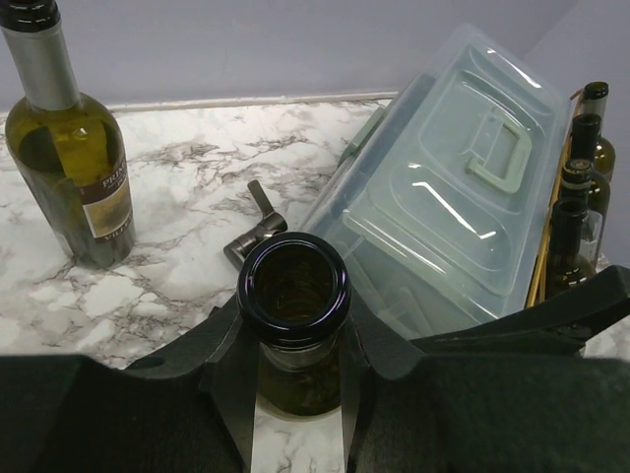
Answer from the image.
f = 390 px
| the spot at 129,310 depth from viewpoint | 41.3 cm. |
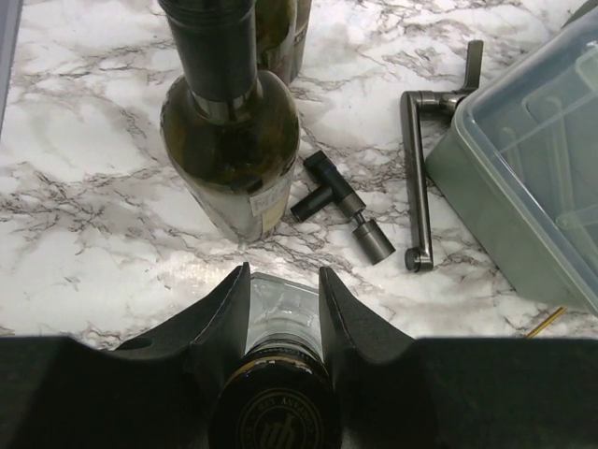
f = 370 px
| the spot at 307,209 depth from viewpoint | 36.3 cm. |
